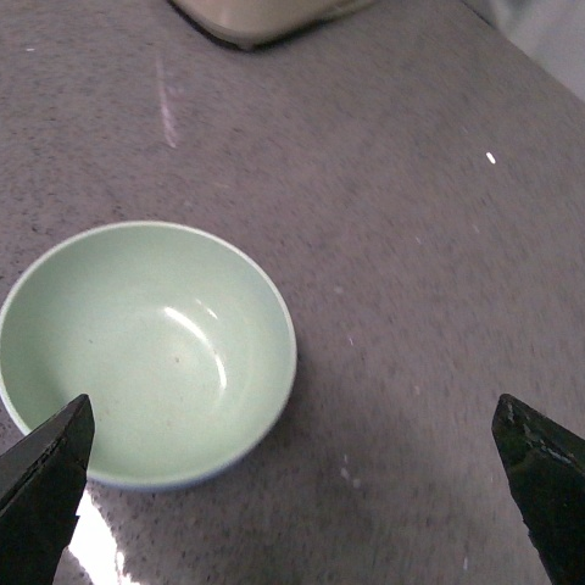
How far ahead of your fingertips is the green bowl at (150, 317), counting only the way the gripper faces? A rough figure will do. Answer in a sentence. The forward distance from the fingertips along the tool axis to the green bowl is 163 millimeters.
Which way should I jog the tool to line it up with the green bowl, left or right? Answer in a sentence. The green bowl is positioned to the gripper's left.
